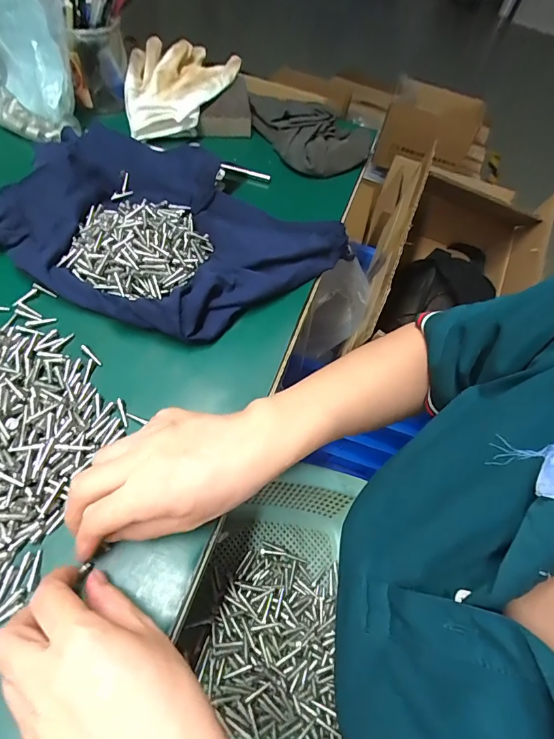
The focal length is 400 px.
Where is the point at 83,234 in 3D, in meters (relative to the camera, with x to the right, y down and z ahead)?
(-0.188, -0.131, 0.387)

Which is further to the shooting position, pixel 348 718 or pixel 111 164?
pixel 111 164

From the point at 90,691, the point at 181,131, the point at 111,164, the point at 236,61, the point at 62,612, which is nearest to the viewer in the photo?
the point at 90,691

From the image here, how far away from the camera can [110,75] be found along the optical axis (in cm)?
50.2

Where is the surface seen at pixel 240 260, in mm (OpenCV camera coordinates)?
(-36, -107, 390)

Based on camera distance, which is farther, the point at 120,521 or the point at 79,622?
the point at 120,521

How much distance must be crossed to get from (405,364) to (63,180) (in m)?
0.365

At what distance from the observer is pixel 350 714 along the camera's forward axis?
0.693 ft

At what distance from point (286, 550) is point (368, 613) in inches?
7.56

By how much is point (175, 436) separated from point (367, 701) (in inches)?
6.86

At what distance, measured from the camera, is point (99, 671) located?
0.190 m

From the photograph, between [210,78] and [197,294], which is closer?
[197,294]

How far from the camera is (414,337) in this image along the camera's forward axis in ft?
1.137

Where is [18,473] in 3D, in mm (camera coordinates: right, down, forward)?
(-179, 72, 277)

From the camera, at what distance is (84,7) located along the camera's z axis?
1.374 feet

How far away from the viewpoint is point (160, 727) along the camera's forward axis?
0.614 ft

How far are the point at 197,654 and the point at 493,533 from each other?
26.8 centimetres

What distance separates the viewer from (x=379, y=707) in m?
0.195

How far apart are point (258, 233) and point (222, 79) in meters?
0.269

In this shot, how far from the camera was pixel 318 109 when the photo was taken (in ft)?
1.694

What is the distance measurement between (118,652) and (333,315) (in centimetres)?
52.1

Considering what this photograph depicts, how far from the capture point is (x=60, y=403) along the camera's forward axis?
1.023ft

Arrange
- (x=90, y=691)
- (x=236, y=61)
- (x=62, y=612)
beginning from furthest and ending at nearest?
(x=236, y=61) > (x=62, y=612) > (x=90, y=691)
